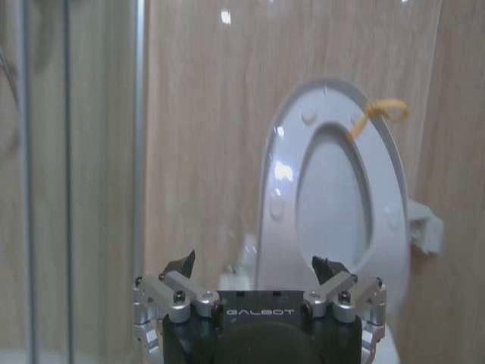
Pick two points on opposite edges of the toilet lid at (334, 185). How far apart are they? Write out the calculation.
Physical size ≈ 37.3 cm
Edges: (261, 182), (404, 189)
Apparent size = sqrt((404 - 261)^2 + (189 - 182)^2) = 143 px
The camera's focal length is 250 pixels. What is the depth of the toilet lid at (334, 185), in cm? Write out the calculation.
Distance from the camera = focal length * physical size / apparent size = 250 * 37.3 / 143 = 65.2 cm
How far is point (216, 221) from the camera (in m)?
0.98
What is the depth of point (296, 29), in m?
0.92
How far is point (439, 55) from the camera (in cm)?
93.5
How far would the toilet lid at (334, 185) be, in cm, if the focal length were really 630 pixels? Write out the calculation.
Distance from the camera = focal length * physical size / apparent size = 630 * 37.3 / 143 = 164.3 cm
